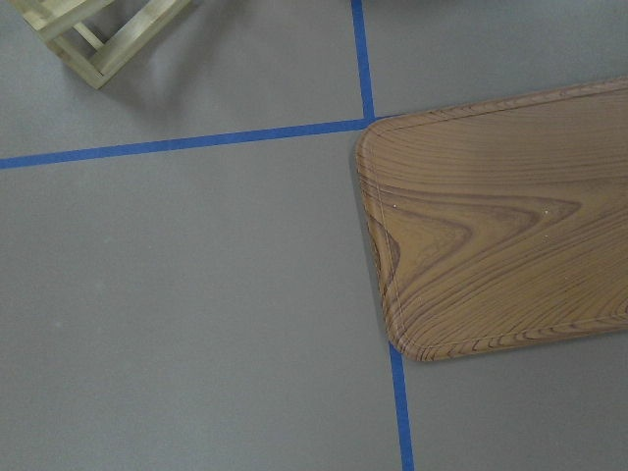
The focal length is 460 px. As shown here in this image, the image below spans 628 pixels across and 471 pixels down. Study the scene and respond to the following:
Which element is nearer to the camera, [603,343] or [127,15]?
[603,343]

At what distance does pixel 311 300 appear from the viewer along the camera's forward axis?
0.41m

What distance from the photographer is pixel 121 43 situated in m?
0.42

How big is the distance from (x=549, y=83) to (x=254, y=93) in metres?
0.27

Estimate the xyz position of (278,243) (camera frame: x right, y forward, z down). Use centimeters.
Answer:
(-3.3, 41.7, 0.5)

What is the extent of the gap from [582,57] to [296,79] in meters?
0.26

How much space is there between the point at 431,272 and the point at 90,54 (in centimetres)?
38.2

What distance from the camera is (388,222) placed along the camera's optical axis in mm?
402

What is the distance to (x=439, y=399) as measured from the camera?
0.40 meters

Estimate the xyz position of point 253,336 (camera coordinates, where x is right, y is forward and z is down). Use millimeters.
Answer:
(-55, 410, 88)

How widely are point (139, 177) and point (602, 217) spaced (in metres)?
0.42

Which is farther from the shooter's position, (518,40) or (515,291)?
(518,40)

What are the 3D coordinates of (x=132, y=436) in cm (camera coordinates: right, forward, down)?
(-16.2, 40.7, 17.7)

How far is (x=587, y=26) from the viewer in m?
0.42

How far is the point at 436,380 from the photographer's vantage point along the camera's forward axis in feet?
1.30

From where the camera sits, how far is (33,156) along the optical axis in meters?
0.44

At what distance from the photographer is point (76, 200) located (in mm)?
431

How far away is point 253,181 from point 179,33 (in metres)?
0.16

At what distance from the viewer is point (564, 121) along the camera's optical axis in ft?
1.32

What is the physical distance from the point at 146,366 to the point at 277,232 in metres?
0.17

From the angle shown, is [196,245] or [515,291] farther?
[196,245]
